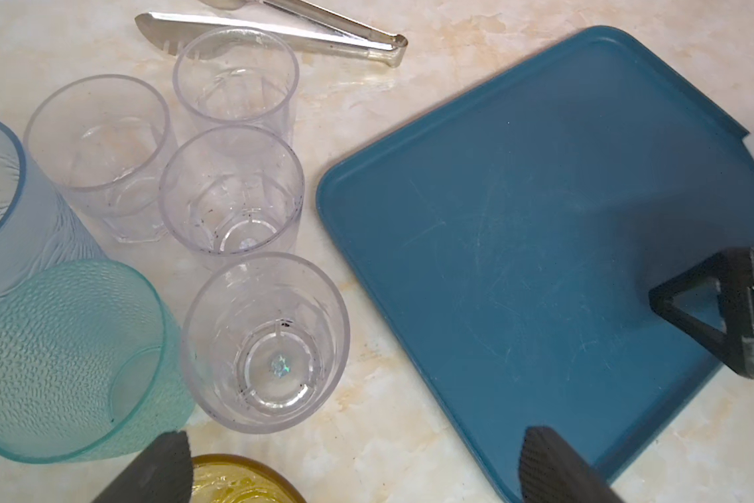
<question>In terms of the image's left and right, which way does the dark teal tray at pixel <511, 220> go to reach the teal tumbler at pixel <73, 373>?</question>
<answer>Left</answer>
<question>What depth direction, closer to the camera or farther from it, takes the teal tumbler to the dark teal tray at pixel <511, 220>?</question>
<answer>Farther</answer>
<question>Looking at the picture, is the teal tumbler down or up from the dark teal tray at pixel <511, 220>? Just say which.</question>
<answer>Down</answer>
